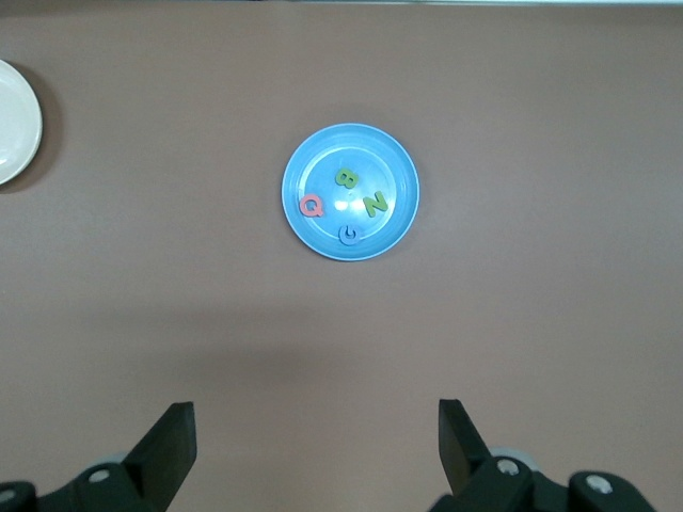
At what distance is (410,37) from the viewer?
2.023 feet

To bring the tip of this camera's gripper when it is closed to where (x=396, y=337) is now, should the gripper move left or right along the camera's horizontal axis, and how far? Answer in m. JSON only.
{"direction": "right", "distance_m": 0.089}

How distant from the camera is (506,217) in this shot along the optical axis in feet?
2.034

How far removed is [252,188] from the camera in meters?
0.619

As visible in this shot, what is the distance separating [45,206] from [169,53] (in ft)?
0.972

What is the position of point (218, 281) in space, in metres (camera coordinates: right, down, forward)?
(-0.189, 0.035, 0.620)

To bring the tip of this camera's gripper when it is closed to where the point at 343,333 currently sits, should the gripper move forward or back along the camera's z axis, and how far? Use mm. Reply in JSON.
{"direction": "forward", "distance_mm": 457}

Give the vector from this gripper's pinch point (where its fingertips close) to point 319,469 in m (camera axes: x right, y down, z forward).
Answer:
(-0.026, 0.262, 0.458)

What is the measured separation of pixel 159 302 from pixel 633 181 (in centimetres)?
73.9

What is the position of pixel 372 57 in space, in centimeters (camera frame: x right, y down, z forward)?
(4.3, -30.1, 61.7)

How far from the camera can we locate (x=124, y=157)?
617mm

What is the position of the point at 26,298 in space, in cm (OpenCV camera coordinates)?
(-48.1, 6.1, 61.9)

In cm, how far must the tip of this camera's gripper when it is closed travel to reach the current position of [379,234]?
45.8

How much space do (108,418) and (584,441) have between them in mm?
725

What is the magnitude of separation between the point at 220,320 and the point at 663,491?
0.721m

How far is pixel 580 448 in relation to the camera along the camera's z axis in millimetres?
624

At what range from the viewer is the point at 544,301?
62.2cm

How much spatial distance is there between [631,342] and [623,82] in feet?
1.296

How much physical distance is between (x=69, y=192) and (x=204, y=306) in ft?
0.874

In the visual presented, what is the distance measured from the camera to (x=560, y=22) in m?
0.617

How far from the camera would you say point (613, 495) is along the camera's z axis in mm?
90

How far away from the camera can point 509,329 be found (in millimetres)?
622
